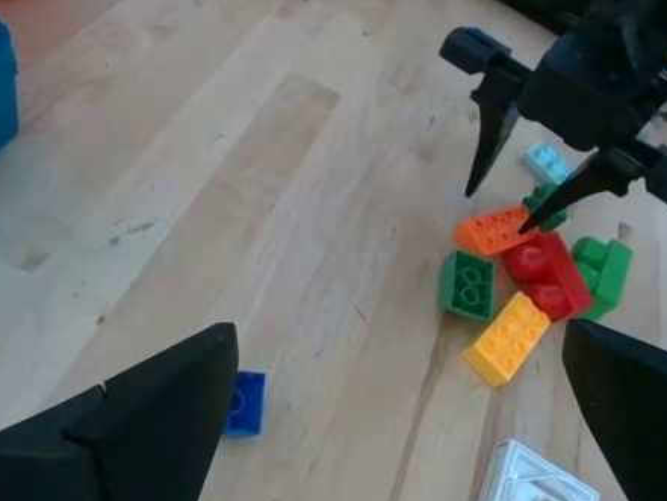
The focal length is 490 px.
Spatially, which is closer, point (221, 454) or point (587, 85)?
point (587, 85)

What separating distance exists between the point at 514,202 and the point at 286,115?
20.6cm

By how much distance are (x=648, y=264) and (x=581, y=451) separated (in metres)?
0.204

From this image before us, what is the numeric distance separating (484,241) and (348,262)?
0.105 metres

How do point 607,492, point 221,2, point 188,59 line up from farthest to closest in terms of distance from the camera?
point 221,2 > point 188,59 > point 607,492

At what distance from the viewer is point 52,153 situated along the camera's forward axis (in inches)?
12.26

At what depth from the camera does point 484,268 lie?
1.135 feet

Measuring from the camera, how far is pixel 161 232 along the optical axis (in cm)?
30.8

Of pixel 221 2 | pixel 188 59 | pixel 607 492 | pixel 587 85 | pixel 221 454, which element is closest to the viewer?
pixel 587 85

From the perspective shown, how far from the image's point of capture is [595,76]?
236 millimetres

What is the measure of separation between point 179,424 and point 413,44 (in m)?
0.477

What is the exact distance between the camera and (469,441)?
301 mm

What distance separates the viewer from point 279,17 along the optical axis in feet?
1.442

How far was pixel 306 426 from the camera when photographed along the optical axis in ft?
0.910

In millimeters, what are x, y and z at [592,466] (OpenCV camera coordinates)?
(173, 144, 317)

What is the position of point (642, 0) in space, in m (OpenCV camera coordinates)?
(0.160, -0.130, 0.246)

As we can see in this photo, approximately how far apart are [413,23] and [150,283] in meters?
0.379

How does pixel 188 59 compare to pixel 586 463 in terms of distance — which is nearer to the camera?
pixel 586 463

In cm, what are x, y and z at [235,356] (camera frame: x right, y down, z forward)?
(-2.1, 2.3, 10.6)

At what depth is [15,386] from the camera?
0.805ft

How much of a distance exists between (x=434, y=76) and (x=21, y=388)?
1.343 feet

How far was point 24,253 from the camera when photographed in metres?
0.278

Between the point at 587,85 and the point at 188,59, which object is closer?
the point at 587,85
